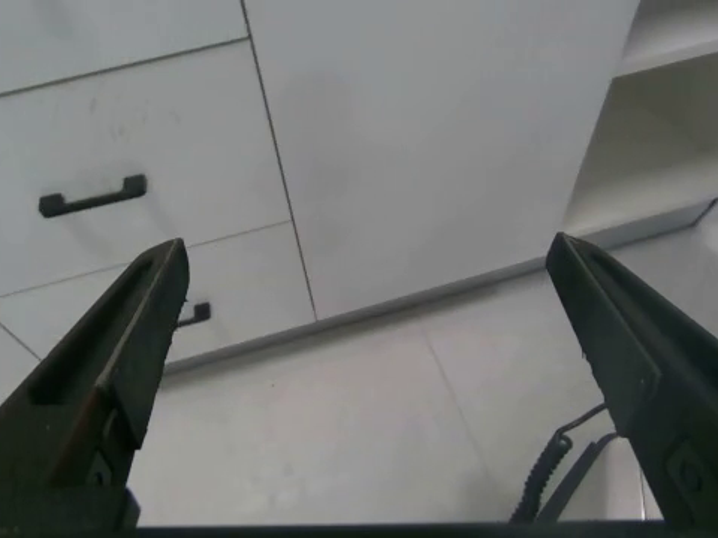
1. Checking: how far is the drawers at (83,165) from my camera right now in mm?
463mm
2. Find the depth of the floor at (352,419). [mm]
776mm
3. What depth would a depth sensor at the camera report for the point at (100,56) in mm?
397mm
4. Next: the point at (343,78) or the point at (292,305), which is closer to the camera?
the point at (343,78)
